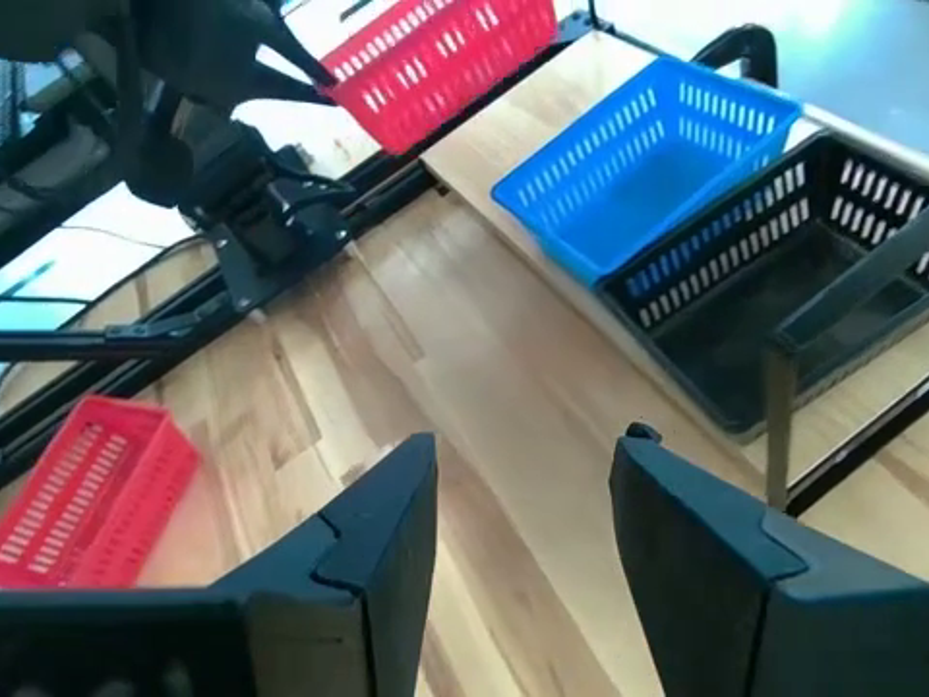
1. For the black basket there to be deleted by the crop, which half of the frame should be trimmed off, right or left?
right
2. To push the blue basket at [686, 128] off the farther of the photo's left and right edges, which side of it do I poke, left or right?
right
